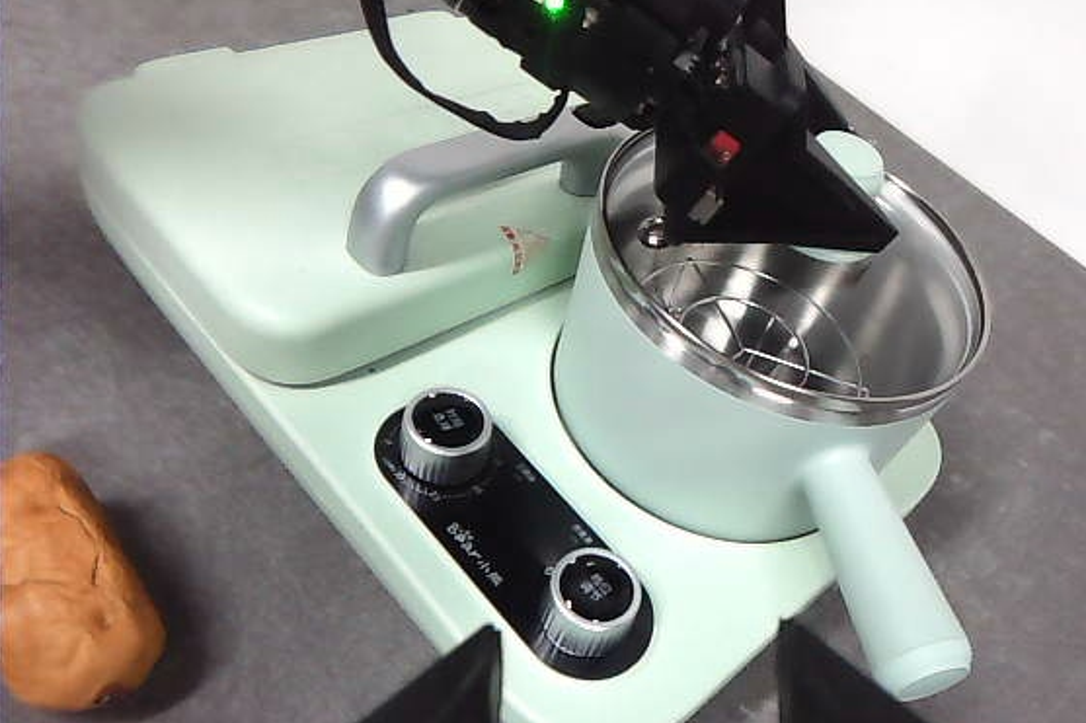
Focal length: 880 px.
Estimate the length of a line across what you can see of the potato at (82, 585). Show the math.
Real span: about 8.2 cm
Edge pixels: (82, 480), (82, 708)
Span in pixels = 708 - 480 = 228 px
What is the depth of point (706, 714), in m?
0.373
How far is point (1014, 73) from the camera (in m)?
0.662
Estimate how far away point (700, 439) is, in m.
0.314
